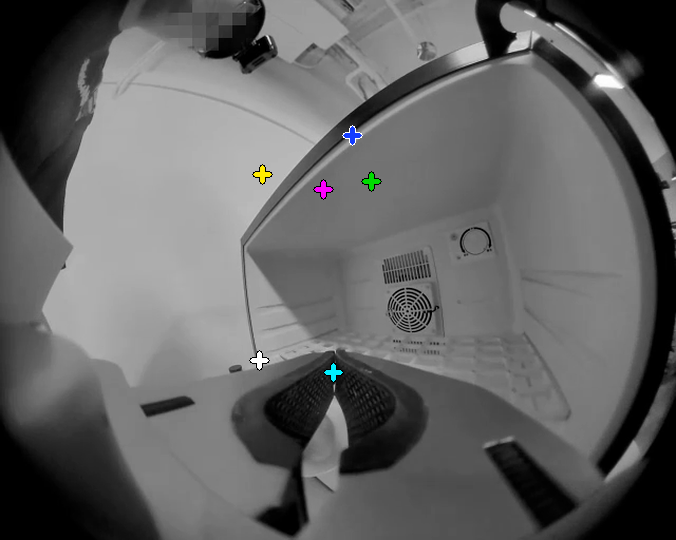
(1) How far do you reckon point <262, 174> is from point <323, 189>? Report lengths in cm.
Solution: 68.1 centimeters
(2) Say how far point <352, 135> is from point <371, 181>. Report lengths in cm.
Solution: 4.5 centimeters
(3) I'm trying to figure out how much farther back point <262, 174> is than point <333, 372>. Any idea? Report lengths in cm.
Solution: 50.6 centimeters
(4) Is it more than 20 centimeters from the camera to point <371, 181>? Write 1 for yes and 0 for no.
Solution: 0
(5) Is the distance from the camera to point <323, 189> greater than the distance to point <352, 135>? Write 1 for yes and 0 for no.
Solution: 1
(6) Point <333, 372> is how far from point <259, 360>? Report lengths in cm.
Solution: 20.0 centimeters
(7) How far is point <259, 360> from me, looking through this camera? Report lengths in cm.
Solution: 23.0 centimeters
